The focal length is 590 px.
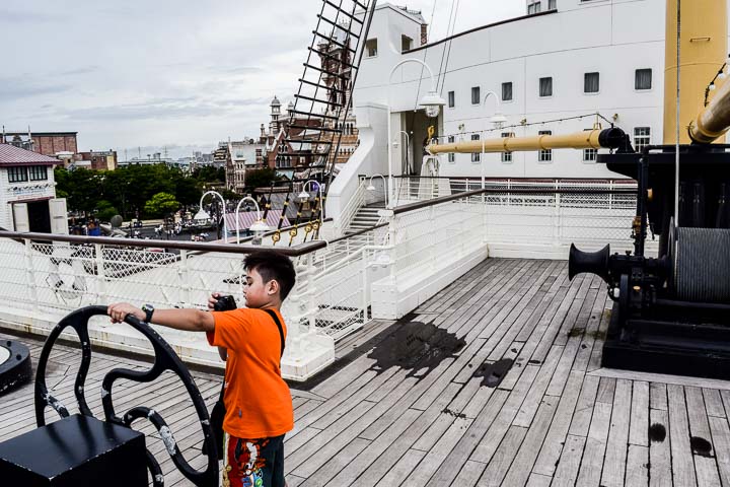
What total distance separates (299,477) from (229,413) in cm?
112

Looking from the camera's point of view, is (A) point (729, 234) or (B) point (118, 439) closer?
(B) point (118, 439)

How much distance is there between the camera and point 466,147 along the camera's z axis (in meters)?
16.5

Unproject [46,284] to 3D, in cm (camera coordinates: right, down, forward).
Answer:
(-375, 48, 691)

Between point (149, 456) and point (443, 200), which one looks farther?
point (443, 200)

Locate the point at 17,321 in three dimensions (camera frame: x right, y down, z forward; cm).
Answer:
(-381, 85, 643)

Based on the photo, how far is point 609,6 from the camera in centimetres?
2139

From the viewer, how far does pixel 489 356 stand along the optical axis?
5.18m

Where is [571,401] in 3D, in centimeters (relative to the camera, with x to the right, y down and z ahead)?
(147, 112, 418)

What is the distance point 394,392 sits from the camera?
14.5 ft

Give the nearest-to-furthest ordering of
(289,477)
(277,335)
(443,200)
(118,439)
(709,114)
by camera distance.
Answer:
(118,439)
(277,335)
(289,477)
(709,114)
(443,200)

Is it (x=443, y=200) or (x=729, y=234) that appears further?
(x=443, y=200)

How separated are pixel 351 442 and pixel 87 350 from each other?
1.95 meters

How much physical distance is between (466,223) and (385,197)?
459 inches

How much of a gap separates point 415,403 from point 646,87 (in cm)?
2078

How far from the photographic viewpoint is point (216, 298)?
7.09 ft

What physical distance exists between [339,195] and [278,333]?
17893 mm

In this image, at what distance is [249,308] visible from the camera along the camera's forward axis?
6.99 ft

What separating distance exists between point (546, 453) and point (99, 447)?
8.35 ft

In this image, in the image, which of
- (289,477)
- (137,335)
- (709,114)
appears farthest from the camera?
(137,335)

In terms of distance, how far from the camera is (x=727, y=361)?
4406mm

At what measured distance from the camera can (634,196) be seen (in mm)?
11188

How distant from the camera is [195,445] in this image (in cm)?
355
